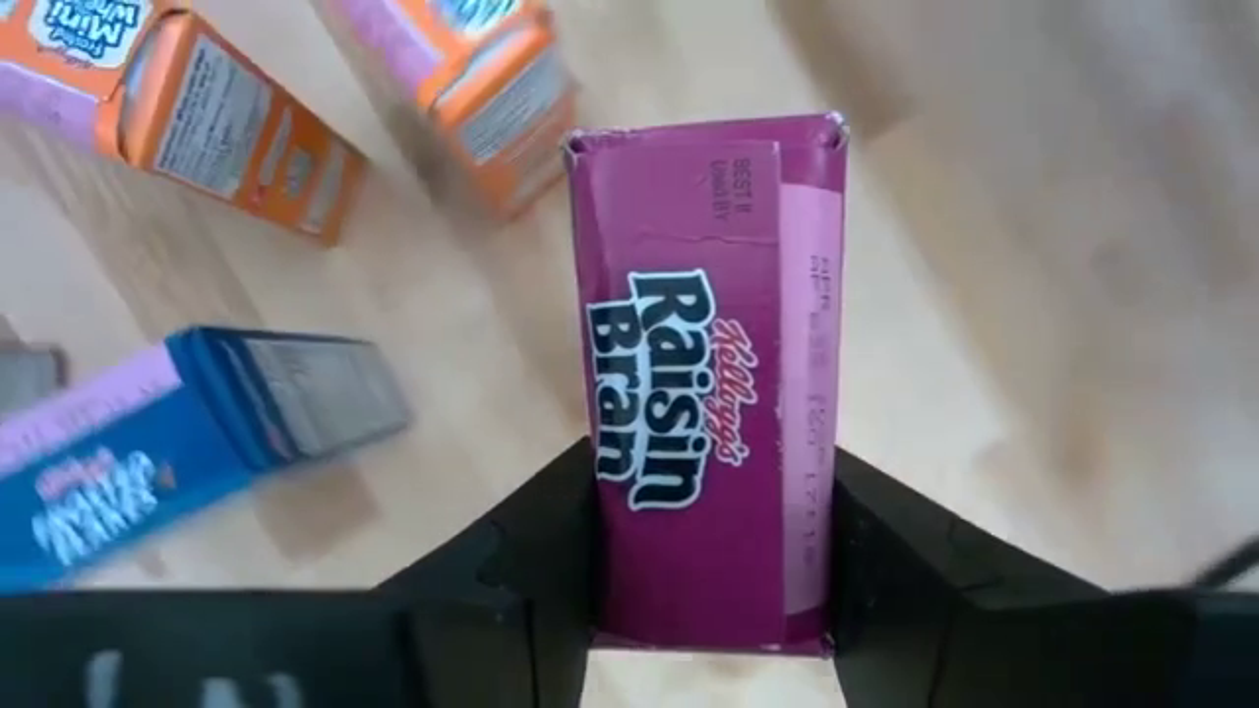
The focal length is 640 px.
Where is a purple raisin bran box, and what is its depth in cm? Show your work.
Position in the image: (711, 197)
Edge pixels: (707, 124), (707, 648)
Span in pixels = 648 − 124 = 524 px
True span ≈ 6.7 cm
Distance = focal length × true span / span in pixels = 640 × 6.7 / 524 = 8.2 cm
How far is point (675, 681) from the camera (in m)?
0.287
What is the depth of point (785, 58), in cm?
28.7
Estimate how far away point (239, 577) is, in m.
0.274
